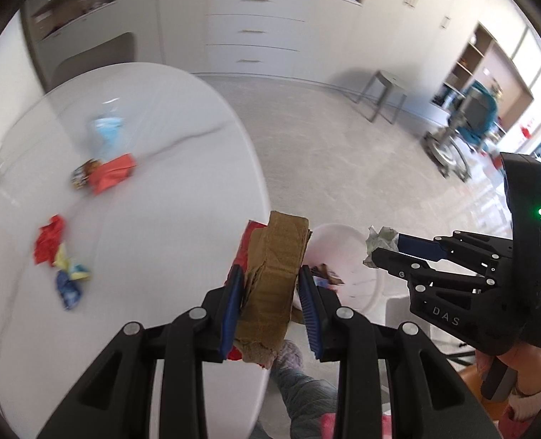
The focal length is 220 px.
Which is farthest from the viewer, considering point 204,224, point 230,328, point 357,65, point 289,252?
point 357,65

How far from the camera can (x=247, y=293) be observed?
0.11 meters

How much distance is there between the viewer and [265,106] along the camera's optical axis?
4.974ft

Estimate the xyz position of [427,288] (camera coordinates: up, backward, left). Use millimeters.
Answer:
(-44, -110, -101)

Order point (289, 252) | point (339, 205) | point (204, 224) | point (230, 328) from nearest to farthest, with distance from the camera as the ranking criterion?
point (230, 328)
point (289, 252)
point (204, 224)
point (339, 205)

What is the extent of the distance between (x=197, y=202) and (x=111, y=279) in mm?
152

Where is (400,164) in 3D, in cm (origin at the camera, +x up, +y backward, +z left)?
(43.7, -147.7, -103.0)

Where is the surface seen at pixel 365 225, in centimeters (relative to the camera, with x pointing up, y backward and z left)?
(-3.4, -117.8, -54.6)

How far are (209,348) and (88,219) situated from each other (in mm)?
305

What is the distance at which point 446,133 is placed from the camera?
136.1 cm

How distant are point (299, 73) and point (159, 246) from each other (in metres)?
2.00

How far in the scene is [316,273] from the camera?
0.65 meters

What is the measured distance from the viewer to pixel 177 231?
0.829ft

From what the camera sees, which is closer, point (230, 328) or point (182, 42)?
point (230, 328)

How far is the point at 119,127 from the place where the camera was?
314 mm

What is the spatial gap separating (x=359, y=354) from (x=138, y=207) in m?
0.29

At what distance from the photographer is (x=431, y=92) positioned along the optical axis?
1.59 m

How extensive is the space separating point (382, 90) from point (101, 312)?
97.41 inches

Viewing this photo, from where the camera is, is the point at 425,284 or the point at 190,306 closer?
the point at 425,284

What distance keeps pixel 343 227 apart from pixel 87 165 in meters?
0.57

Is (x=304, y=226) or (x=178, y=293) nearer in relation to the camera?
(x=304, y=226)

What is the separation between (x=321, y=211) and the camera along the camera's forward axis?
3.850ft

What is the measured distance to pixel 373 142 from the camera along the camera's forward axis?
152.5 centimetres
